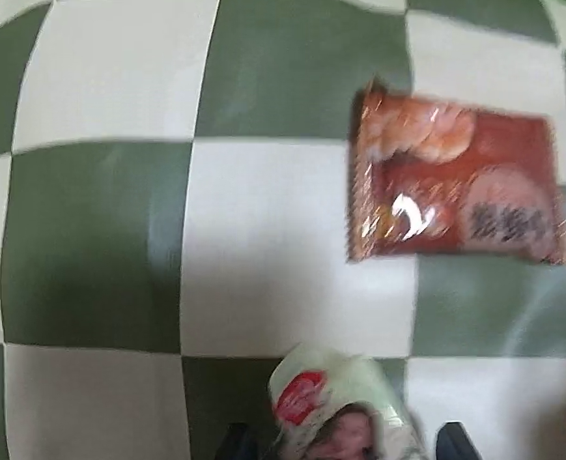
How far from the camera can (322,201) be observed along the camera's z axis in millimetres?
114

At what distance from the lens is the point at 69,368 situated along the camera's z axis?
10.5 centimetres

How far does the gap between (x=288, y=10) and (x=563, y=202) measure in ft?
0.374

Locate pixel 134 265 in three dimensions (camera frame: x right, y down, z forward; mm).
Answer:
(-43, 9, 111)

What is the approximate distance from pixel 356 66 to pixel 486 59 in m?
0.046

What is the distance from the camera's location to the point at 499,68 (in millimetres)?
120

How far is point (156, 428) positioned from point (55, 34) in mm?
141

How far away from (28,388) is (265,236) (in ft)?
0.294

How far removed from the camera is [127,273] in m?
0.111

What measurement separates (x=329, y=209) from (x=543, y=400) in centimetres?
9.1

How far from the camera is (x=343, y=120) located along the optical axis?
0.120 metres

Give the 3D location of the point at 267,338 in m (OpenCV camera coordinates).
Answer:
(-0.005, 0.029, 0.107)

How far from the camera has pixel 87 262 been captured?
111mm

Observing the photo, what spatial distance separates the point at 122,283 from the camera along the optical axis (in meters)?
0.110

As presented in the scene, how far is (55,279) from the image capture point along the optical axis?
4.33 inches

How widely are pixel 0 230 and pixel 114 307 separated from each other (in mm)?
52

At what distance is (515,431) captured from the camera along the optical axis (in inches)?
3.84

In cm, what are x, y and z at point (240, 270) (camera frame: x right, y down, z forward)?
(-1.2, 1.1, 11.0)
